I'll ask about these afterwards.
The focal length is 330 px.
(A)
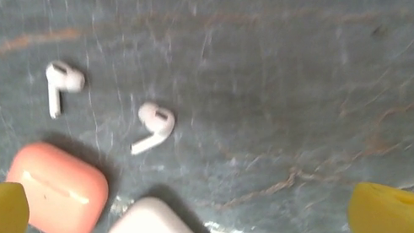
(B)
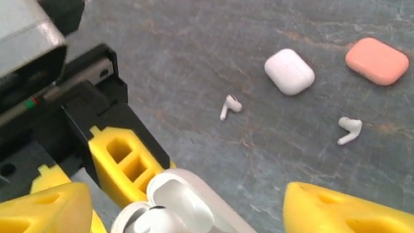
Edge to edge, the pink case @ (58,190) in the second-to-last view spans 0.059 m.
